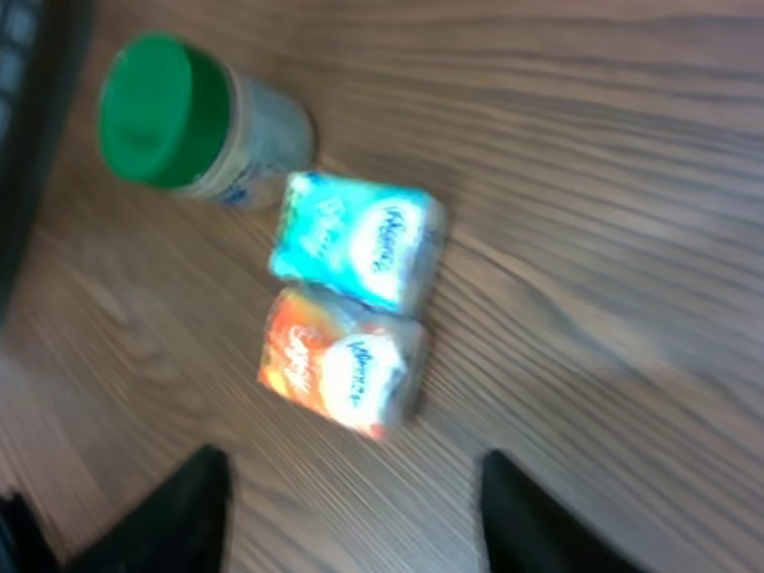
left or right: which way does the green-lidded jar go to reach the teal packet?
right
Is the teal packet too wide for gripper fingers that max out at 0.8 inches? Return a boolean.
true
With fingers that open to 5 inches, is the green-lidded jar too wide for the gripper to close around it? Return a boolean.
false
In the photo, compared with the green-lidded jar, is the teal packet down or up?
down
